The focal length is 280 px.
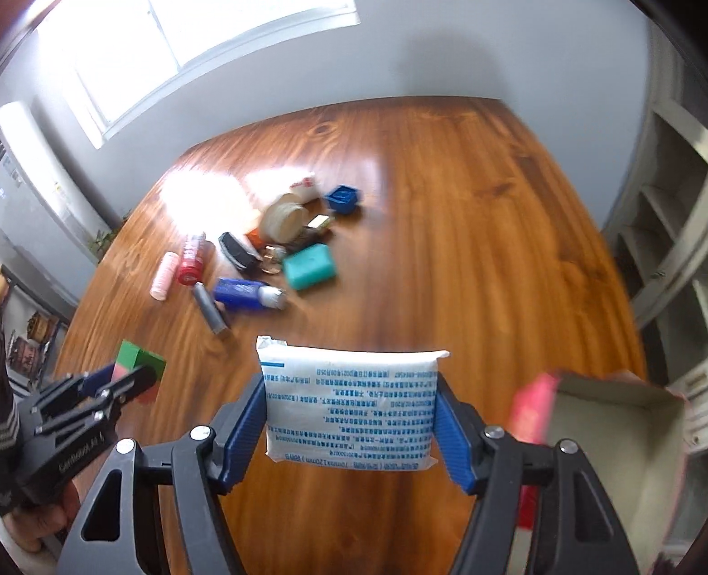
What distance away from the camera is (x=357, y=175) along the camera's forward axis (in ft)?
1.30

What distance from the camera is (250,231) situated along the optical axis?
0.32 metres

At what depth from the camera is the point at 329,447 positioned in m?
0.10

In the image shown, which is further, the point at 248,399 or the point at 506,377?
the point at 506,377

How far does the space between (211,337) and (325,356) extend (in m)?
0.23

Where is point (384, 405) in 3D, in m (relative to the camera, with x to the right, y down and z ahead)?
(0.011, 0.043, 0.096)

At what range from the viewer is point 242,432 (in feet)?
0.24

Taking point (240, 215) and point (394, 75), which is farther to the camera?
point (394, 75)

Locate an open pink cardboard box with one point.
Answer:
(624, 417)

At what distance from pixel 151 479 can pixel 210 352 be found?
240 millimetres

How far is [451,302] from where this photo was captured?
249 mm

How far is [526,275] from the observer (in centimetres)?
24.8

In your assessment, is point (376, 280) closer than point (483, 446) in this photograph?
No

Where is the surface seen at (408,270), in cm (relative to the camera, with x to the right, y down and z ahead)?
(5.5, -1.7, 27.8)

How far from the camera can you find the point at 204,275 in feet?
1.12

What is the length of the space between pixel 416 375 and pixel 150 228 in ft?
2.06

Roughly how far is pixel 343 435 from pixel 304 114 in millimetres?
756

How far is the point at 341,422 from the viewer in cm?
9.6
